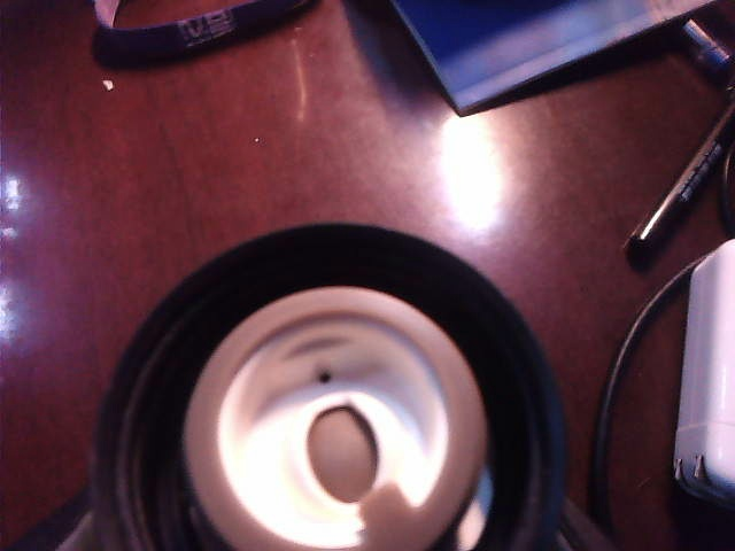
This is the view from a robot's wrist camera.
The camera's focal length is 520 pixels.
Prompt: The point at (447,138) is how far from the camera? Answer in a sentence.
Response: It's roughly 22.7 cm from the lens.

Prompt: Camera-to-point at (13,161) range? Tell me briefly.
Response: Around 23.4 cm.

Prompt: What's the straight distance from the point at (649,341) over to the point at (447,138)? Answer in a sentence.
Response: I'd say 11.4 cm.

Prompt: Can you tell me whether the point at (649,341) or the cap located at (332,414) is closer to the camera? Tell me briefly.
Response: The cap located at (332,414), by the look of it.

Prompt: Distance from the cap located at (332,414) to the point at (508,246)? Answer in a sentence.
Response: My estimate is 14.4 cm.

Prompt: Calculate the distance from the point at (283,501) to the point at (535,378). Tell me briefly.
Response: Just about 3.8 cm.

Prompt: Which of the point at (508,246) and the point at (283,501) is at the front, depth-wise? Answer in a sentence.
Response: That's the point at (283,501).

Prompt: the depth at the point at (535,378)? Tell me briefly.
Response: About 7.3 cm.

